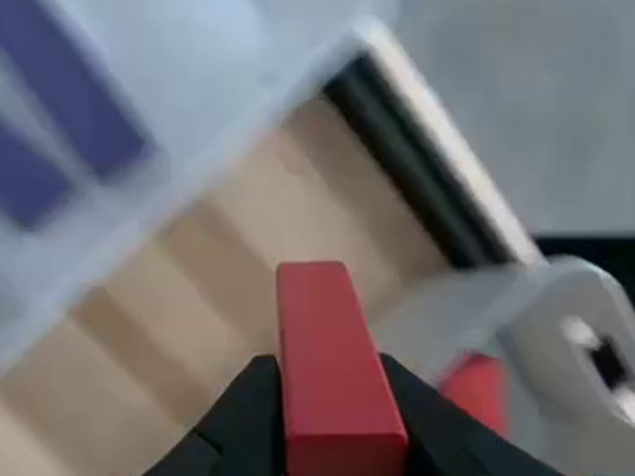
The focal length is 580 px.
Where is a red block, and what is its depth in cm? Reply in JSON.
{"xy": [346, 433], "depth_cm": 7.2}
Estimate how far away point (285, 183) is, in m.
0.251
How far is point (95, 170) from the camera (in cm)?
21.5
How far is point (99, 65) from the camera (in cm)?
22.2
